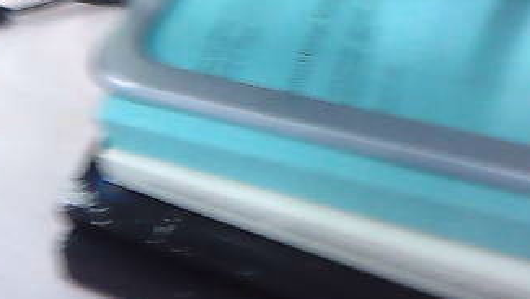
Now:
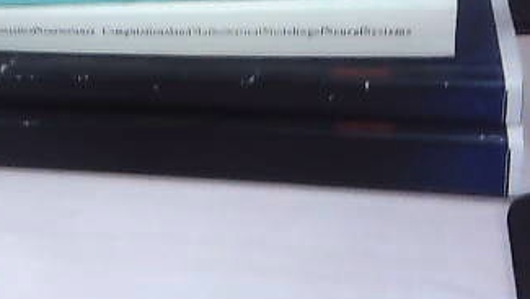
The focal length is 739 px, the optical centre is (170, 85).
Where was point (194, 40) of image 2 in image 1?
[381, 265]
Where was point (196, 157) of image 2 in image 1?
out of view
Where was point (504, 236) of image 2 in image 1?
out of view
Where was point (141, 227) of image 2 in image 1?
out of view
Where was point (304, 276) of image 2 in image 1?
out of view
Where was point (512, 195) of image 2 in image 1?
out of view
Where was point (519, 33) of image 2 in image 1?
out of view
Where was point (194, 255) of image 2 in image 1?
out of view
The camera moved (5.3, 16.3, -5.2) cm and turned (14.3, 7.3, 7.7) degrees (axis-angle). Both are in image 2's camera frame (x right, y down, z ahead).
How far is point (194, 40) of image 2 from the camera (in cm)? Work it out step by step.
Same point in image 1: (381, 265)
Lens distortion: small
With the camera's turn undone = (381, 265) rotated by (-14.3, -7.3, -7.7) degrees = (333, 441)
Parallax in y = 441 - 40 = 401 px
Pixels from centre = 441 - 85 = 356 px
Depth = (focal length * move down - pixels from centre * move ahead) / parallax = (739 * 16.3 - 356 * (-5.2)) / 401 = (12045.7 - (-1851.2)) / 401 = 13896.9 / 401 = 34.7 cm
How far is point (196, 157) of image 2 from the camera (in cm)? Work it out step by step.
Same point in image 1: out of view, so can't triangulate
Depth by eye ~ 34.2 cm
